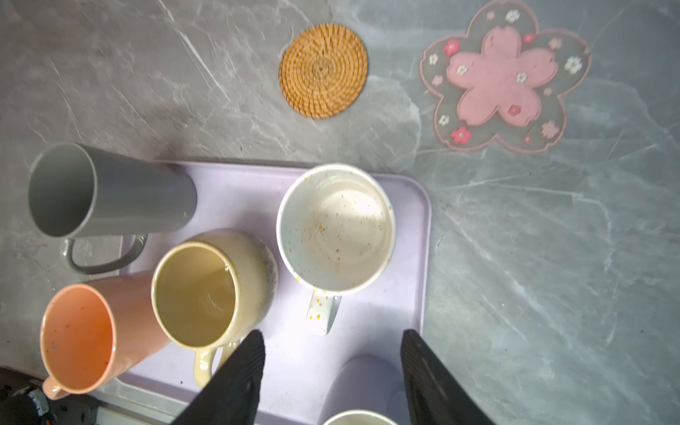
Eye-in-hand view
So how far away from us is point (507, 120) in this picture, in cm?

24.4 centimeters

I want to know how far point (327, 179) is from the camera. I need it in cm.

20.0 centimeters

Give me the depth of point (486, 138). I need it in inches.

9.7 inches

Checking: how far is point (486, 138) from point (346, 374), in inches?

10.3 inches

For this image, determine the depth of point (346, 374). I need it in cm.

22.8 centimeters

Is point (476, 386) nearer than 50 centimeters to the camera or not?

yes

